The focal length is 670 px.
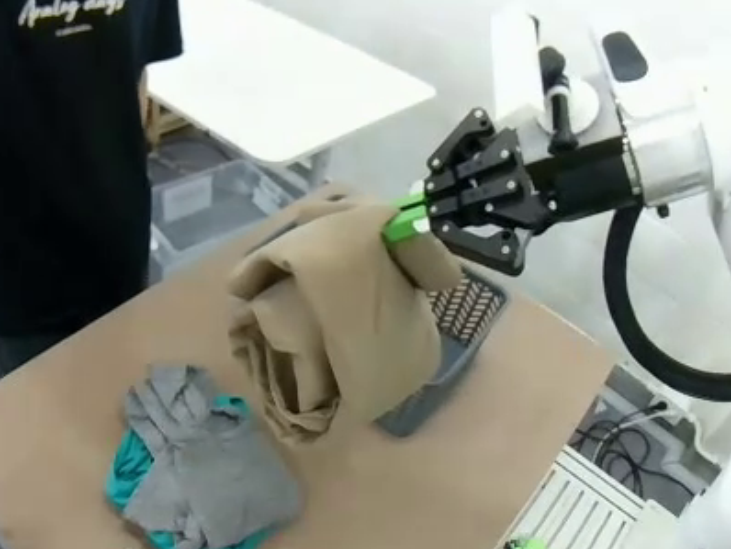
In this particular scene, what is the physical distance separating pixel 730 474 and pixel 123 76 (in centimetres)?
90.4

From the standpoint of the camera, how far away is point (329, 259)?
0.431 m

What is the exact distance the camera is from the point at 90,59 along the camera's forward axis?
0.696m

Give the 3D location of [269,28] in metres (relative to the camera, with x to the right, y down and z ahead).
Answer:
(-0.243, -0.652, 1.670)

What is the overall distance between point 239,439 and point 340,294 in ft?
1.181

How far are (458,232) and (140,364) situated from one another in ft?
1.792

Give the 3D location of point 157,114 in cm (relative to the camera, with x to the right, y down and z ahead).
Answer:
(-81.3, -64.0, 250.0)

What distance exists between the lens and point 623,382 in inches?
84.75

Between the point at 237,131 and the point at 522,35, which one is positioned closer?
the point at 522,35

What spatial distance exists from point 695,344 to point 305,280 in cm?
187.6

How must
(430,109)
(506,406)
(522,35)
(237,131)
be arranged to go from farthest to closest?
(430,109), (237,131), (506,406), (522,35)

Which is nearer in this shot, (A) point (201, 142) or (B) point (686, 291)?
(B) point (686, 291)

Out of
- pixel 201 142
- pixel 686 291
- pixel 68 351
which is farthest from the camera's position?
pixel 201 142

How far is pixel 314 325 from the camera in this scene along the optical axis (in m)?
0.461

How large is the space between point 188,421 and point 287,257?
0.364 metres

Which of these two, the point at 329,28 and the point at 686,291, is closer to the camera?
the point at 686,291

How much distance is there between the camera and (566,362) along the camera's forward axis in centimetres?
99.5

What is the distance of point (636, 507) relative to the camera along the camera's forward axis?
3.259 feet

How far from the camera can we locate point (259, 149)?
1.239m

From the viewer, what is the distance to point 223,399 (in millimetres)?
789

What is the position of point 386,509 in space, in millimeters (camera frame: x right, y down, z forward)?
(28, 274, 748)

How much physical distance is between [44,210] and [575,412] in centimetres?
78.1

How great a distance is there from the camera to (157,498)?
0.644 m
